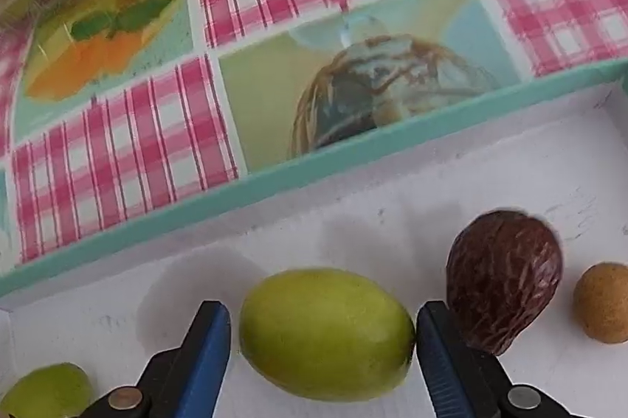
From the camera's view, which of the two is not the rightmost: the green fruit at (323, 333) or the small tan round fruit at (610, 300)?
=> the green fruit
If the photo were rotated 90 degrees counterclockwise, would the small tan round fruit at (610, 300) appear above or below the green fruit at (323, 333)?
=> above
